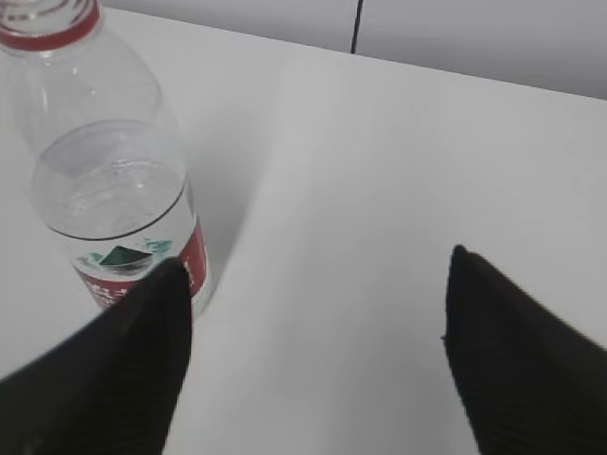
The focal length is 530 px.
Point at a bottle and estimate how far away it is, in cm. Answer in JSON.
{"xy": [99, 148], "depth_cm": 19.7}
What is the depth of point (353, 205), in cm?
38.5
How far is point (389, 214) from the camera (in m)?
0.382
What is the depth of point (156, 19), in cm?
49.5
